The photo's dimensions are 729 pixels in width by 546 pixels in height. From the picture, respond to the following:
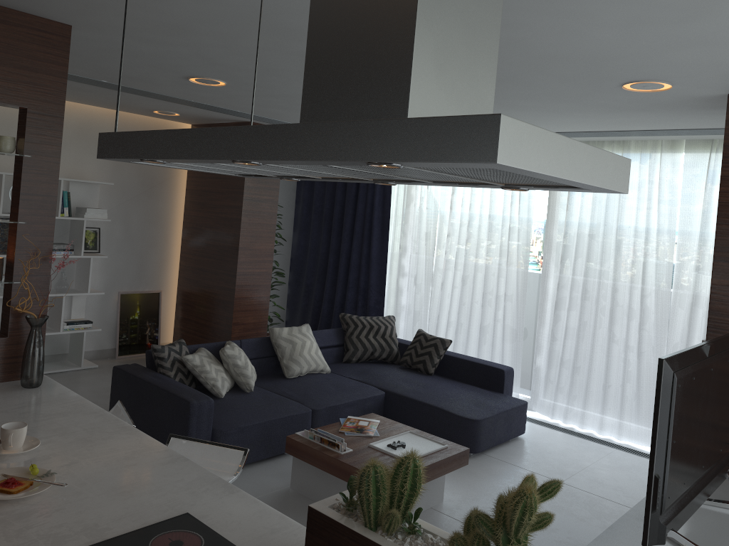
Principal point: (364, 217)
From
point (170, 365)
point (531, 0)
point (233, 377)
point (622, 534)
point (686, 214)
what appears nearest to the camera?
point (531, 0)

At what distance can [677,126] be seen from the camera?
177 inches

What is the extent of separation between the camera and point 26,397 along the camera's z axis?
9.39 ft

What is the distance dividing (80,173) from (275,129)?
582 cm

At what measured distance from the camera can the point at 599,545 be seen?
248 cm

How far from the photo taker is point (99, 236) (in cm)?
636

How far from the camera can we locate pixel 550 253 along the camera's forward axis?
5811mm

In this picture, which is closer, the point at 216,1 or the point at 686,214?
the point at 216,1

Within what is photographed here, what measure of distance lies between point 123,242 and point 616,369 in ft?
16.2

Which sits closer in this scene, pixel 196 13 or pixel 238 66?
pixel 196 13

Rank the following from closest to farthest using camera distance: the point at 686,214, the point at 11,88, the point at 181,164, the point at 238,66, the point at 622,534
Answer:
the point at 181,164
the point at 622,534
the point at 11,88
the point at 238,66
the point at 686,214

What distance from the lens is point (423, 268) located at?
22.5 ft

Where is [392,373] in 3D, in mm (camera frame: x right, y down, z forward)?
(249, 1388, 5566)

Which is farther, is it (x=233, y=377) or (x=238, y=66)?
(x=233, y=377)

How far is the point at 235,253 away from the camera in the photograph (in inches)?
247

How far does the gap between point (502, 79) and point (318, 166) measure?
2644 millimetres

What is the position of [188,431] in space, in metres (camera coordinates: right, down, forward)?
(-1.07, 1.31, 3.82)

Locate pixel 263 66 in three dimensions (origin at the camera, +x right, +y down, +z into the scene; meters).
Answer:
(-0.60, -0.90, 3.74)

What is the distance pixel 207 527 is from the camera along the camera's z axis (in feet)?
6.09

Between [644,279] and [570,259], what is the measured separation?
690mm

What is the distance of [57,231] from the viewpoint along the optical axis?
6078mm

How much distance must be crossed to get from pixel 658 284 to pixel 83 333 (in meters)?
5.21

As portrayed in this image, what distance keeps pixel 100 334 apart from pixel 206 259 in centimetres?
130
